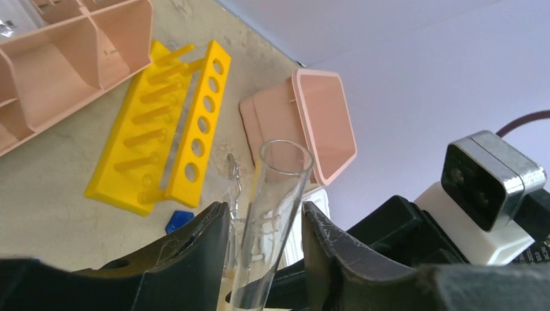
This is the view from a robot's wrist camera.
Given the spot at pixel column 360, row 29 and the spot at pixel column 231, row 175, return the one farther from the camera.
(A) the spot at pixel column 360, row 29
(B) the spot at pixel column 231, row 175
A
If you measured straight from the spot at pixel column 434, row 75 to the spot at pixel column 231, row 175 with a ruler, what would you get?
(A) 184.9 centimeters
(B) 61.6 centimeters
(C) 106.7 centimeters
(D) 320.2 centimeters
B
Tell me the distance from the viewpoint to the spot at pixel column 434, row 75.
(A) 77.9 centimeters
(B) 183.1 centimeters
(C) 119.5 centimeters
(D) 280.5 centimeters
A
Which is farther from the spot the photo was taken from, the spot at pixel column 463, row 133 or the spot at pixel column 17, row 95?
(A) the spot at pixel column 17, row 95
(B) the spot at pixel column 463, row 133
B
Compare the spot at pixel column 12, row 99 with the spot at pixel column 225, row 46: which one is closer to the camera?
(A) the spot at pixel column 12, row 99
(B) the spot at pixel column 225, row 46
A
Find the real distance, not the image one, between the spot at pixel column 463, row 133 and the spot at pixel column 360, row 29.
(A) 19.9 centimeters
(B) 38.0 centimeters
B
